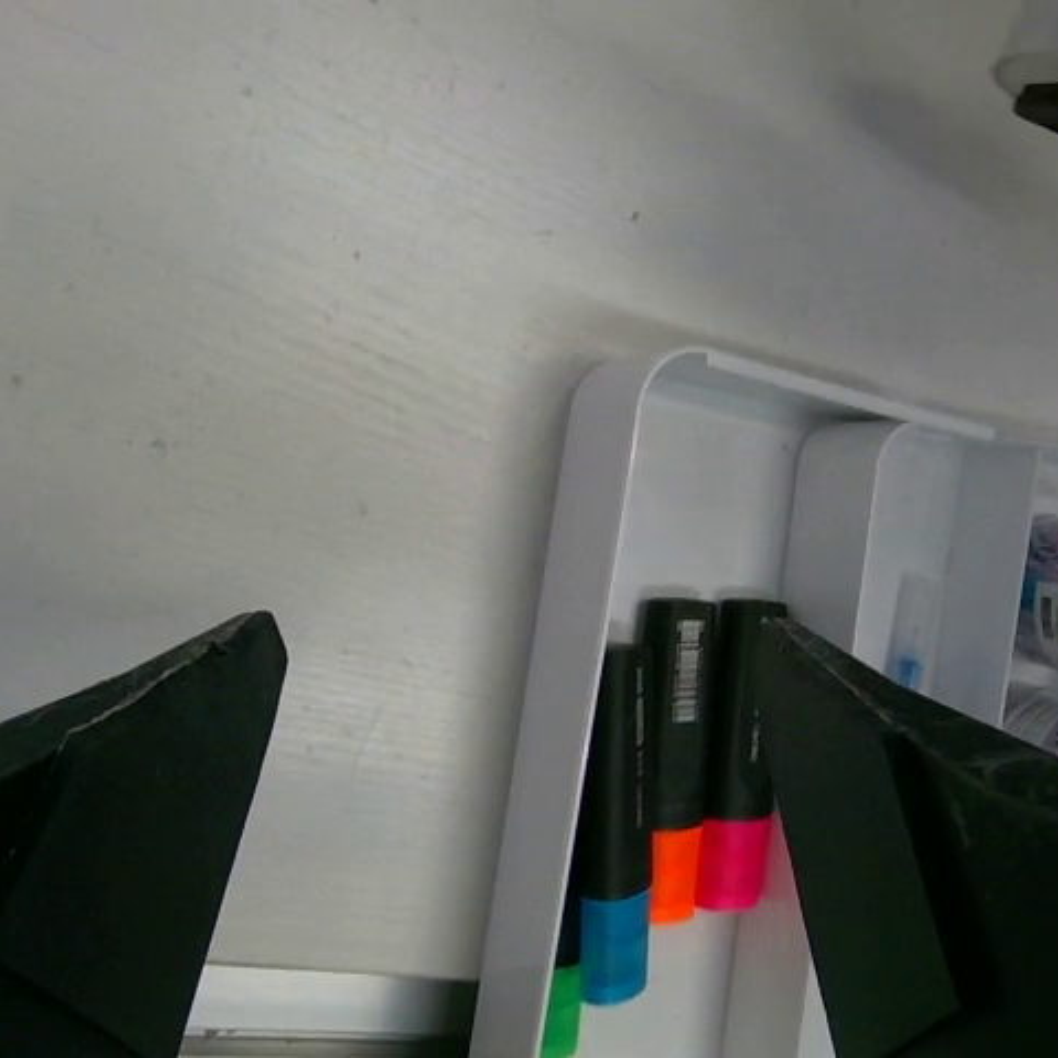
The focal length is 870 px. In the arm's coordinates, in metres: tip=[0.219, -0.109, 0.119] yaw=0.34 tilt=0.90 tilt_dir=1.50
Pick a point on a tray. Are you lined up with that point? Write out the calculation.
Tray: pixel (567, 640)
Spot straight below the gripper: (360, 570)
Error right in the picture ~ 0.052 m
Error up in the picture ~ -0.019 m
Picture right, in the arm's axes = (cos(yaw), sin(yaw)) = (cos(0.34), sin(0.34)) = (0.943, 0.333)
Picture up, in the arm's axes = (-sin(yaw), cos(yaw)) = (-0.333, 0.943)
Move = error right * picture right + error up * picture up = 0.052 * (0.943, 0.333) + (-0.019) * (-0.333, 0.943) = (0.055, -0.001) m
Target = tip + move = (0.219, -0.109) + (0.055, -0.001) = (0.274, -0.110) m
Length of the move = sqrt(0.055**2 + (-0.001)**2) = 0.055 m
Lined up (within 0.02 m)? 0.055 >= 0.02, so no
